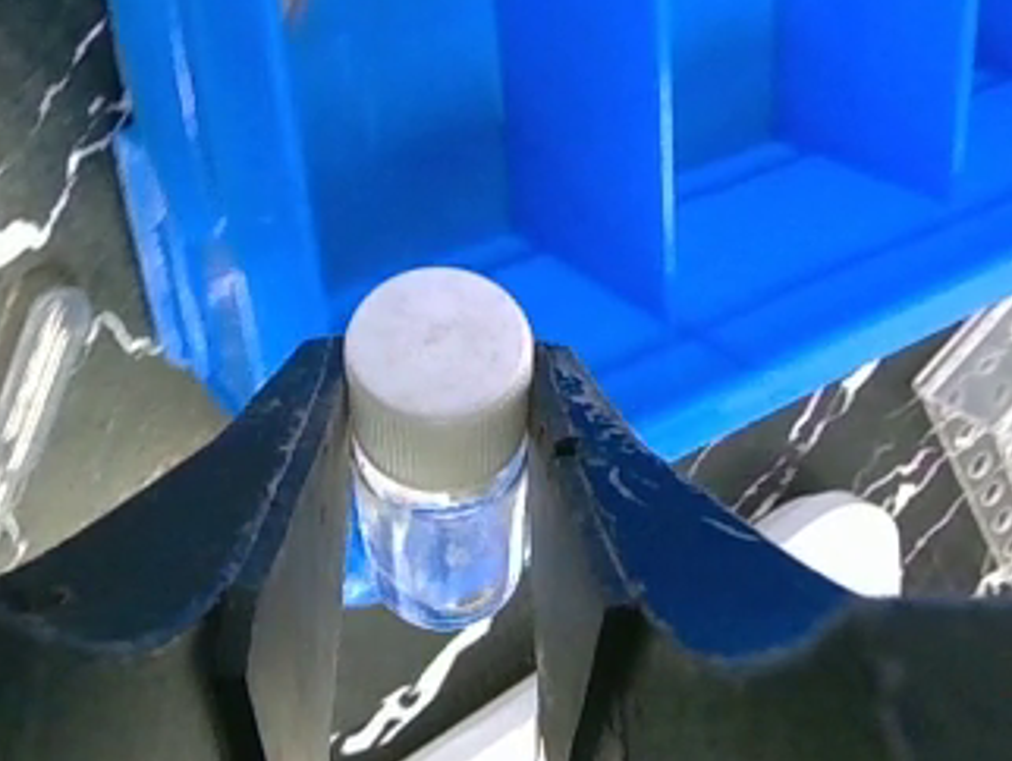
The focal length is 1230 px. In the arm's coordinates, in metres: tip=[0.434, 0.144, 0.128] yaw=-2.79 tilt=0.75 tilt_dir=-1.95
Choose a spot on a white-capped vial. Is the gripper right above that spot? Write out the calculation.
White-capped vial: pixel (435, 350)
Spot straight below the gripper: (435, 365)
Error right in the picture: about -0.005 m
Error up in the picture: about 0.007 m
Picture right, in the arm's axes = (cos(yaw), sin(yaw)) = (cos(-2.79), sin(-2.79)) = (-0.939, -0.344)
Picture up, in the arm's axes = (-sin(yaw), cos(yaw)) = (0.344, -0.939)
Move = error right * picture right + error up * picture up = -0.005 * (-0.939, -0.344) + 0.007 * (0.344, -0.939) = (0.007, -0.005) m
New position = tip + move = (0.434, 0.144) + (0.007, -0.005) = (0.441, 0.139) m
Length of the move = sqrt(0.007^2 + (-0.005)^2) = 0.009 m
Lined up (within 0.02 m)? 0.009 < 0.02, so yes
